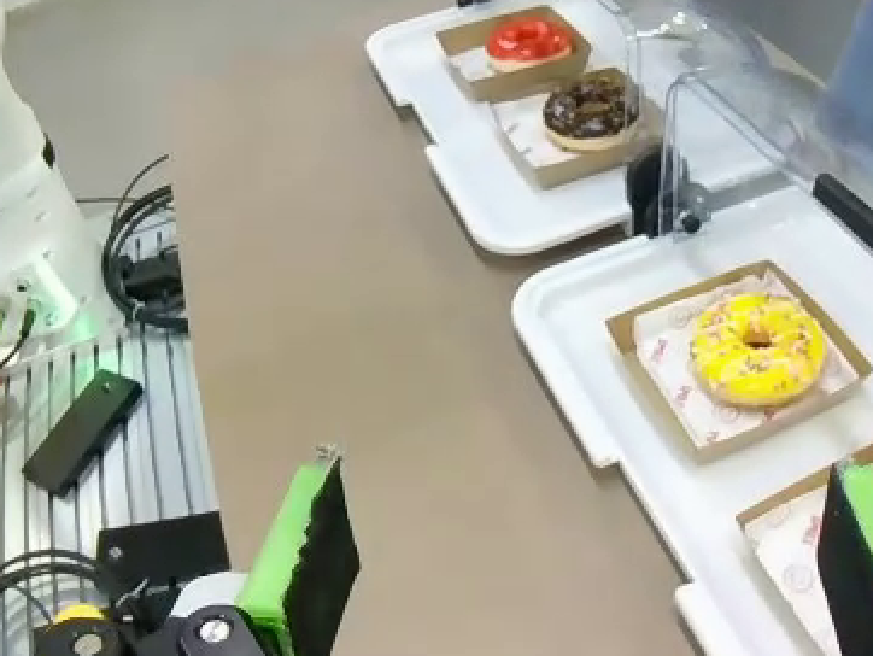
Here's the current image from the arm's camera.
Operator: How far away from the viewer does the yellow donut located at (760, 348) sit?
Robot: It's 58 cm away.
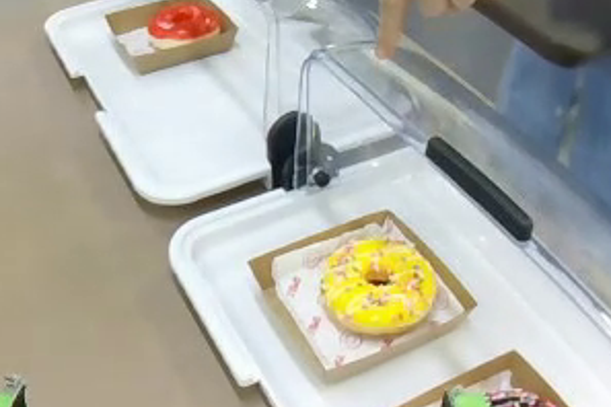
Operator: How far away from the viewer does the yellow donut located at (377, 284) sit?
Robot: It's 60 cm away.
